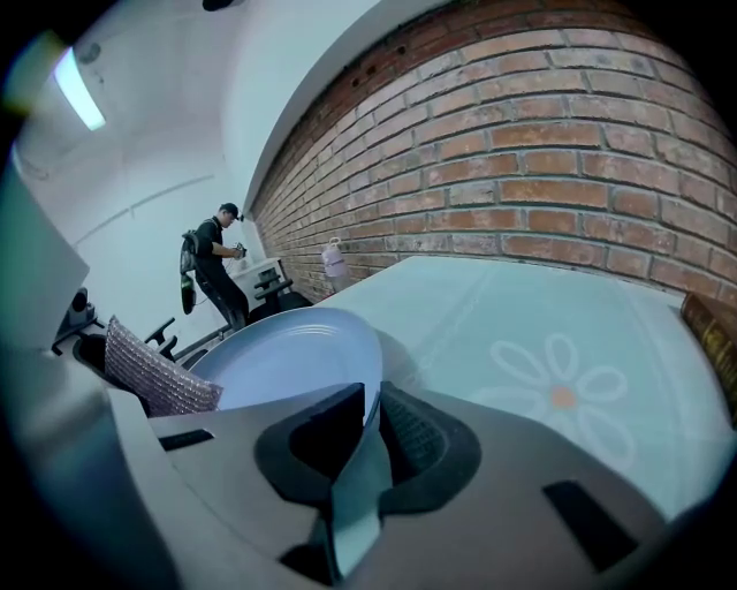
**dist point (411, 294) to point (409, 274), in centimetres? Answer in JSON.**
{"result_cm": 10.3}

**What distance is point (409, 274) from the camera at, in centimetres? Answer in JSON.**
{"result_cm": 39.0}

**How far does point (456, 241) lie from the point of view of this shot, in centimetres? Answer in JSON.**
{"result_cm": 42.3}

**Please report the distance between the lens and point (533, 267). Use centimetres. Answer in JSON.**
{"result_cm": 28.6}

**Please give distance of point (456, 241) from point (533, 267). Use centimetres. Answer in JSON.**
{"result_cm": 19.9}

